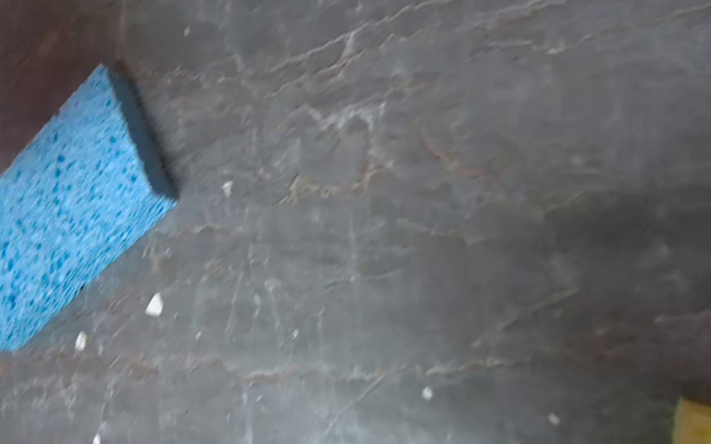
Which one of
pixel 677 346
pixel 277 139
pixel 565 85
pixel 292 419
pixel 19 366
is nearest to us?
pixel 677 346

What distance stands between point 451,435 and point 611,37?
5.02 inches

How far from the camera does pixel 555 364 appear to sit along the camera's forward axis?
0.156 m

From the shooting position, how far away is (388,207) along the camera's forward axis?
186mm

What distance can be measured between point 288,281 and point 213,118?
8.0 cm

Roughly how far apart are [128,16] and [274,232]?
14.6cm

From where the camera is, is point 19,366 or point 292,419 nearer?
point 292,419

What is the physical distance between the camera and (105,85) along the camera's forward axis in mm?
237

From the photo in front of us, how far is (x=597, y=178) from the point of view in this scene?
15.9 centimetres

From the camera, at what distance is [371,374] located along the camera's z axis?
0.179 m

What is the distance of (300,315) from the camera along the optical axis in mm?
193

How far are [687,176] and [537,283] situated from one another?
1.97 inches

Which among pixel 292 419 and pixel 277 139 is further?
pixel 277 139

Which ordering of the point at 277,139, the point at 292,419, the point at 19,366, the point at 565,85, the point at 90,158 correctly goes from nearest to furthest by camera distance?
the point at 565,85
the point at 292,419
the point at 277,139
the point at 90,158
the point at 19,366

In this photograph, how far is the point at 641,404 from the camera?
0.146m

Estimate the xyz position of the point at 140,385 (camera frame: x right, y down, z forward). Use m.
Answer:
(-0.093, 0.066, 0.220)

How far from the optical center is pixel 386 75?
19.4cm

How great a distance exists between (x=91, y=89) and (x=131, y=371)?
125 millimetres

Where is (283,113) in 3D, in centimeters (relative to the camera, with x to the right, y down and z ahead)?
(-3.0, -4.2, 21.1)

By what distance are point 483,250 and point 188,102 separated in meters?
0.148

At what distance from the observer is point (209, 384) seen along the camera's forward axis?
0.206 m

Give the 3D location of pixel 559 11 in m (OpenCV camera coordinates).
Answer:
(0.067, -0.065, 0.172)

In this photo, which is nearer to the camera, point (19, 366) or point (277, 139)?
point (277, 139)
